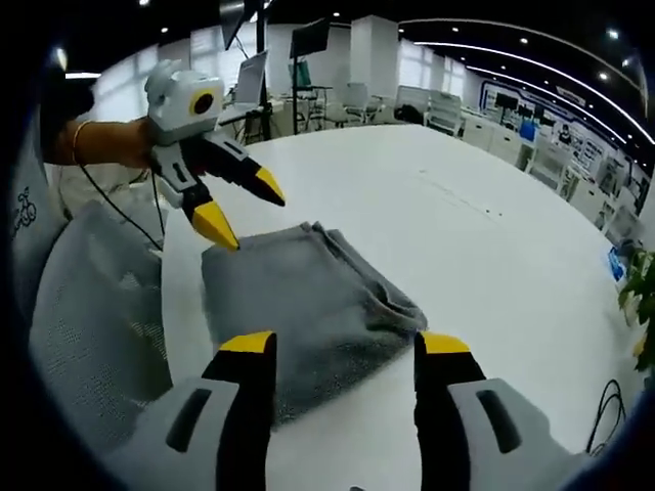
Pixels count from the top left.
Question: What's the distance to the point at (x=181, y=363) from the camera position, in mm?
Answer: 159 mm.

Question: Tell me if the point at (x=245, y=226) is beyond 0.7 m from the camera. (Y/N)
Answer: N.

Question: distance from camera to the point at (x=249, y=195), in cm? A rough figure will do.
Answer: 41 cm.

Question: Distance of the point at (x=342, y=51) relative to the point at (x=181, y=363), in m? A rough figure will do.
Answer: 5.55 m.

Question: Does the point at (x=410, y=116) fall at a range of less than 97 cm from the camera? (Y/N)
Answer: N.

